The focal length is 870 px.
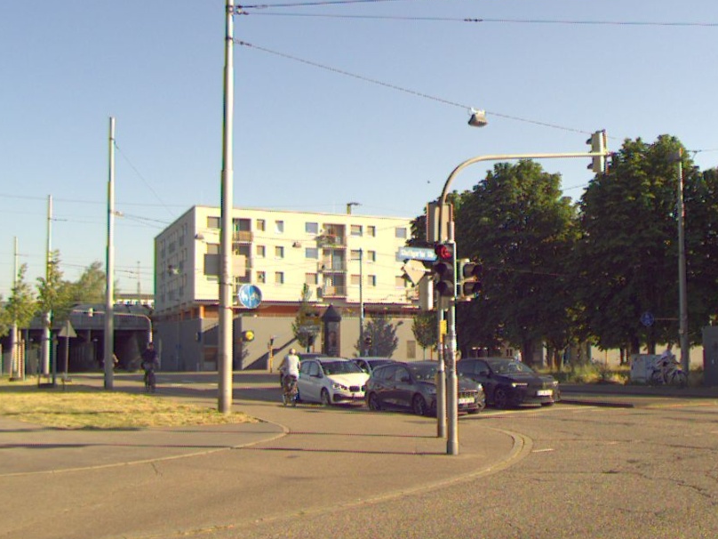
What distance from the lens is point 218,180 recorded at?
844 inches

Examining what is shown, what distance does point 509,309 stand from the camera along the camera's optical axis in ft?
182

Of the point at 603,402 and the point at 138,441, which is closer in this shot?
the point at 138,441

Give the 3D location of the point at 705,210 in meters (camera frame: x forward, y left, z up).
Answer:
(48.79, -19.71, 3.22)

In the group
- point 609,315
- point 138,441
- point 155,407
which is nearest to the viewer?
point 138,441

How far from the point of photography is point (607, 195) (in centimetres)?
4797

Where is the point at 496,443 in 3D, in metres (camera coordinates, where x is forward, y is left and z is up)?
(13.80, -2.21, -2.67)

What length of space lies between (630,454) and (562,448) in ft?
4.25

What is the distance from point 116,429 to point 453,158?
7.83 m

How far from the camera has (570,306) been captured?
61376 mm

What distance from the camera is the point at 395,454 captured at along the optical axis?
1281 centimetres

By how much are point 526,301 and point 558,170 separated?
8526 millimetres

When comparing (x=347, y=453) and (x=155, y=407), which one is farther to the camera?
(x=155, y=407)

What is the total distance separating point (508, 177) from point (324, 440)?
4265 centimetres

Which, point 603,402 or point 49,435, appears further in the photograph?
point 603,402

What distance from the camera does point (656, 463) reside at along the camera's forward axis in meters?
11.0

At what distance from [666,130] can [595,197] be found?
20.3ft

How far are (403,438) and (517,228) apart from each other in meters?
40.3

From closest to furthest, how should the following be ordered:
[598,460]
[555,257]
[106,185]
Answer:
[598,460] < [106,185] < [555,257]

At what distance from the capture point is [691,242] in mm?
49610

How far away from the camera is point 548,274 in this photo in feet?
178

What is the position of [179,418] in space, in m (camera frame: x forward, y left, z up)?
(18.02, 3.63, -2.93)

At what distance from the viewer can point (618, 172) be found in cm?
4891
